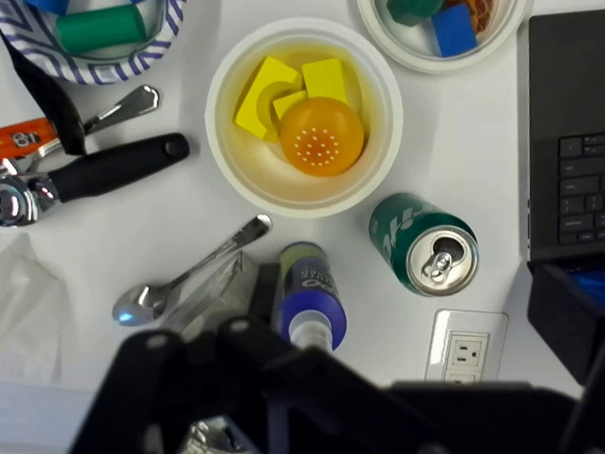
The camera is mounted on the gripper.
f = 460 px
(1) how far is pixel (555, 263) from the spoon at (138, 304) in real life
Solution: 409 mm.
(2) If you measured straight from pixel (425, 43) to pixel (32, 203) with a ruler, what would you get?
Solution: 365 mm.
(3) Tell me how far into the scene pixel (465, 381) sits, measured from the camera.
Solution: 492 mm.
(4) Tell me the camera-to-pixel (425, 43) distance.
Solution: 406 mm.
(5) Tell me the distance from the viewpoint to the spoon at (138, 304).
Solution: 441 mm.
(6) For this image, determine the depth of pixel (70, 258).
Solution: 442 mm.
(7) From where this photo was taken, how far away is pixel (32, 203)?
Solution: 397 mm.
